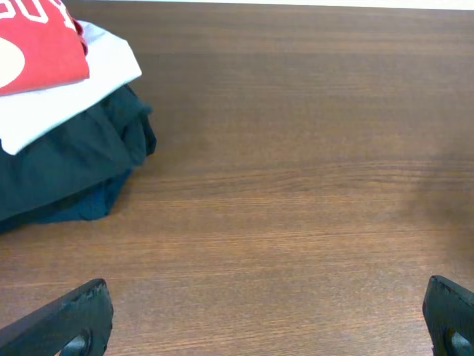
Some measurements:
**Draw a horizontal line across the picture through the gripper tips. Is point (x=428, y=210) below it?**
No.

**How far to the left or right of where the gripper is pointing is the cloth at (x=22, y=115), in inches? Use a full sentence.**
The side offset from the fingertips to the cloth at (x=22, y=115) works out to 8.4 in to the left.

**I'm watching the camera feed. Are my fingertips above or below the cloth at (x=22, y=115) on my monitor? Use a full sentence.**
The fingertips appear below the cloth at (x=22, y=115) in the photo.

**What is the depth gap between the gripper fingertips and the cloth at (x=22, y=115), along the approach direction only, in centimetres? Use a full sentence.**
The approach depth from the fingertips to the cloth at (x=22, y=115) is about 20.1 cm.

